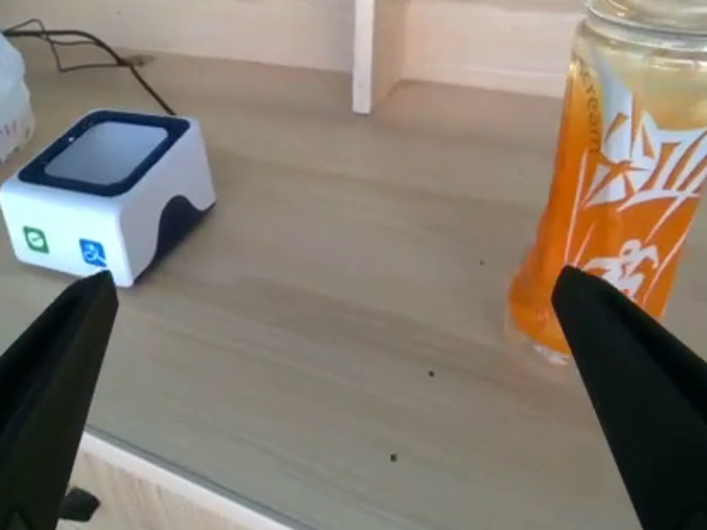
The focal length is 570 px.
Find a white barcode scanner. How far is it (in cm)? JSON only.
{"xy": [109, 195], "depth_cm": 31.6}
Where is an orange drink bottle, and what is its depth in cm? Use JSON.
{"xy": [659, 172], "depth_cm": 20.2}
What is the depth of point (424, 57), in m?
0.560
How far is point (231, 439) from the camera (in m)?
0.259
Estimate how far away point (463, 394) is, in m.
0.271
